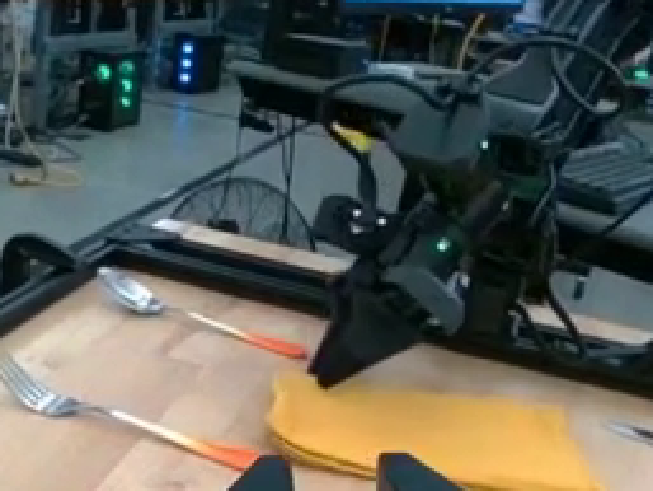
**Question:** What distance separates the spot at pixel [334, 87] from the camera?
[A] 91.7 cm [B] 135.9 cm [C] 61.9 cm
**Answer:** B

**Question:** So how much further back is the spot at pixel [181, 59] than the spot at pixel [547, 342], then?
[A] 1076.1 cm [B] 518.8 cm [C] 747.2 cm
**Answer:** B

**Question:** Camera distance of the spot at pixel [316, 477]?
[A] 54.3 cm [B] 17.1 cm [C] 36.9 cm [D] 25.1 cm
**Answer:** A

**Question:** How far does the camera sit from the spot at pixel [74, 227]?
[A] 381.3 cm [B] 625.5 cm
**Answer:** A

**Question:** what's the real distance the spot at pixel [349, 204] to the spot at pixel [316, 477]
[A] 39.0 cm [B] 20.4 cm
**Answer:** B

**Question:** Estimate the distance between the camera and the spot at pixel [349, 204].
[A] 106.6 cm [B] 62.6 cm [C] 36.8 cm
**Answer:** B

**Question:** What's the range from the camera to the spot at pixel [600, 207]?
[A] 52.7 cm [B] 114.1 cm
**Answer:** B

